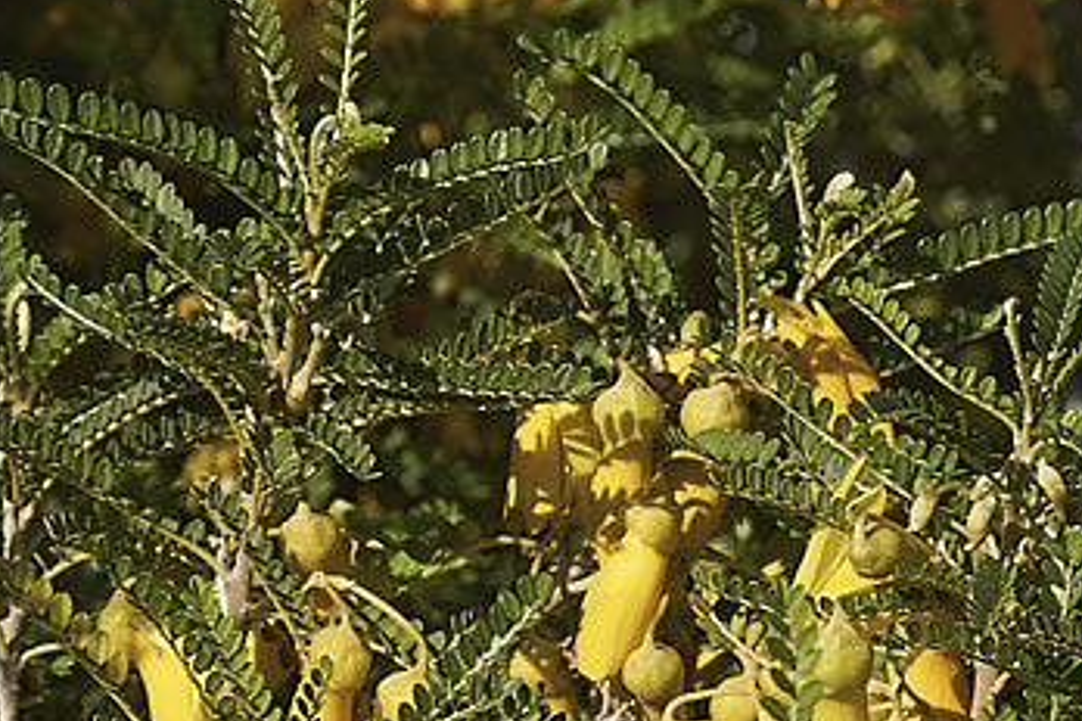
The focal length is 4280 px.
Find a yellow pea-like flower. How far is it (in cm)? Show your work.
Location: (620, 604)
Edge pixels: (589, 679), (648, 542)
Apparent size = sqrt((648 - 589)^2 + (679 - 542)^2) = 149 px
Real size: about 2.9 cm
Distance from the camera = focal length * real size / apparent size = 4280 * 2.9 / 149 = 83.3 cm
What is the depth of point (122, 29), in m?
1.107
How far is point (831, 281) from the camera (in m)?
0.875
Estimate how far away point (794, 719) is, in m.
0.783
